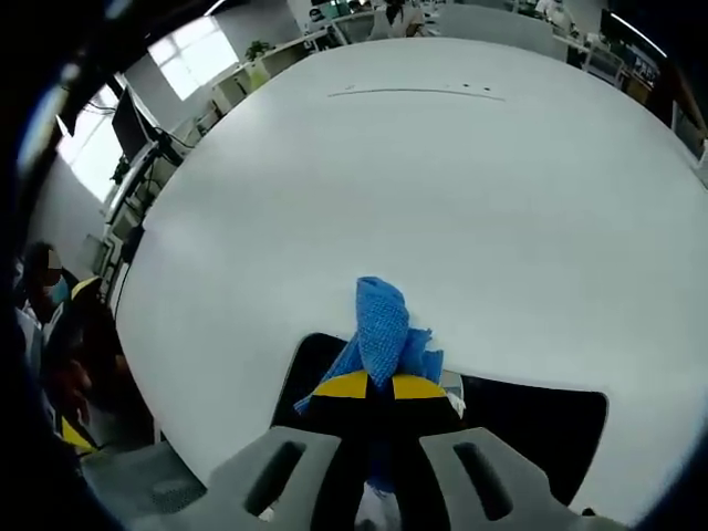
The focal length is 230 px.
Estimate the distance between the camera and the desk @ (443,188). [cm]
18.2 cm

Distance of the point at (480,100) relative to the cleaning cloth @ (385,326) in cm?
34.0 cm

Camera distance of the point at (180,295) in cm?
21.1 cm

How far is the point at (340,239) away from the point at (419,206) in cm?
6.9 cm

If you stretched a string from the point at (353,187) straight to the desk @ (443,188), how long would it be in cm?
8.1 cm

